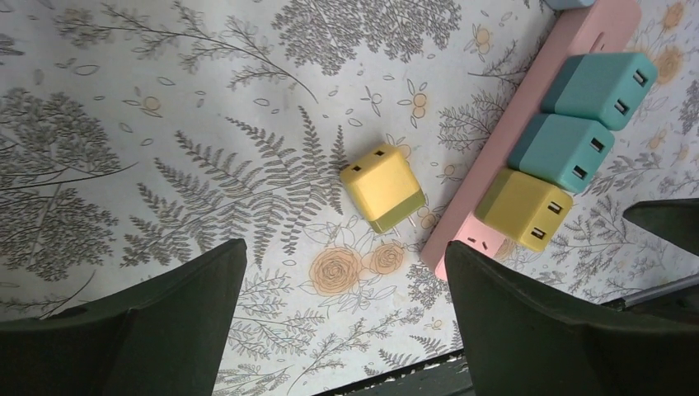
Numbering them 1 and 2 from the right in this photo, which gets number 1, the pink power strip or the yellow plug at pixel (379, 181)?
The pink power strip
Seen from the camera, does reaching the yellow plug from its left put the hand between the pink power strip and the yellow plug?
No
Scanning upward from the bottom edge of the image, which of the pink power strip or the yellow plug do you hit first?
The yellow plug
